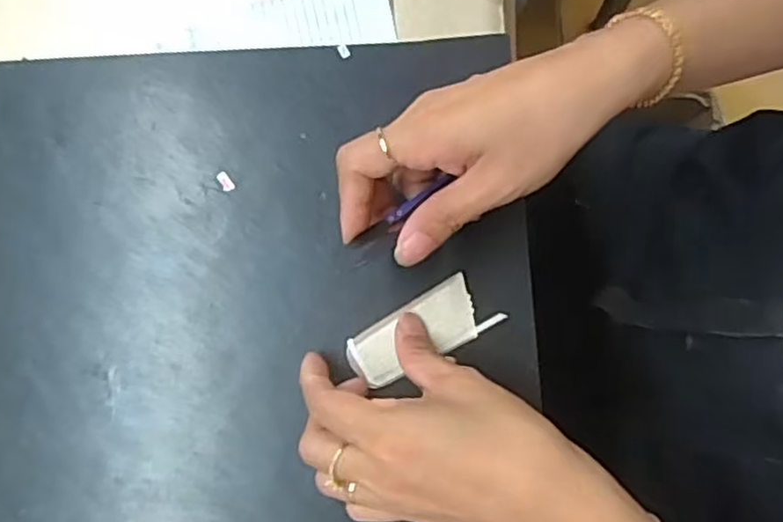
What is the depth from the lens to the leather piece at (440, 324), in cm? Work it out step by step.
Opposite edges: (352, 376), (473, 301)
True size parallel to the image plane ≈ 7.4 cm
Apparent size = √((473 − 352)² + (376 − 301)²) = 142 px
Focal length ≈ 700 px
Depth = focal length × true size ÷ apparent size = 700 × 7.4 ÷ 142 = 36.5 cm
